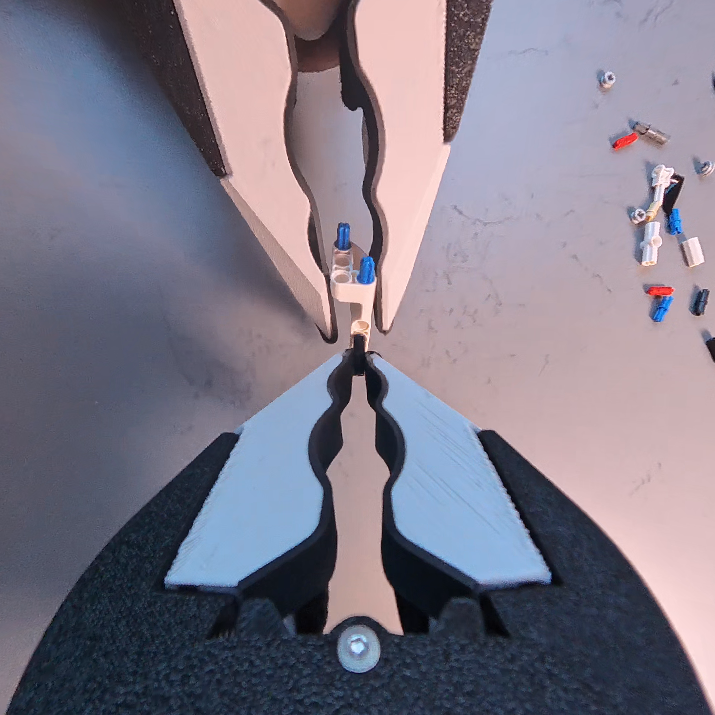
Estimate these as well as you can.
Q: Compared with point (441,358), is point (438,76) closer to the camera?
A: Yes.
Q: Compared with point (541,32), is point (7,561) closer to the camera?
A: Yes.
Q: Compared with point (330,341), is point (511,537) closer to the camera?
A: Yes.
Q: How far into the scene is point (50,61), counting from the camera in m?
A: 0.193 metres.
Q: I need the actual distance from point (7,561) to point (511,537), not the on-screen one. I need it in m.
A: 0.201 metres.
